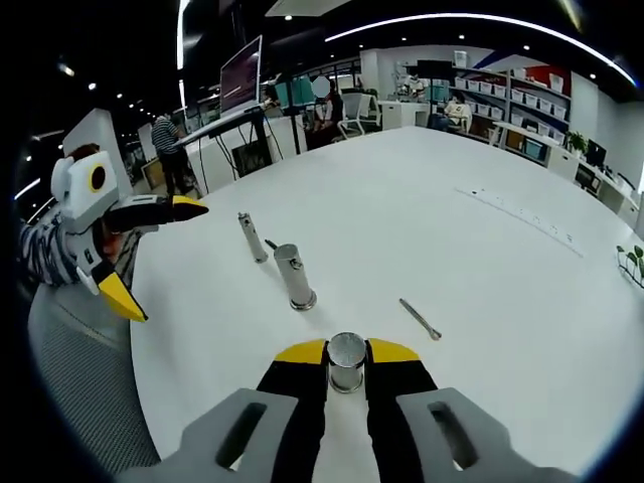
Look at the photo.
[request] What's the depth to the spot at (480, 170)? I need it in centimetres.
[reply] Maybe 42.5 centimetres.
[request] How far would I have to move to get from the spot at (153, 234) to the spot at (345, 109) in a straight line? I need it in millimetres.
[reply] Estimated: 2485 millimetres.
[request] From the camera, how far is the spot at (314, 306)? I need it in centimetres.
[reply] It's roughly 19.5 centimetres from the lens.
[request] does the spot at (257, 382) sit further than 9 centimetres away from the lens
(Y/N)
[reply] Y
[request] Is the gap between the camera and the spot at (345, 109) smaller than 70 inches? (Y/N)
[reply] N
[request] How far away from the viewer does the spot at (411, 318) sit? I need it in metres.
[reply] Roughly 0.173 metres from the viewpoint.
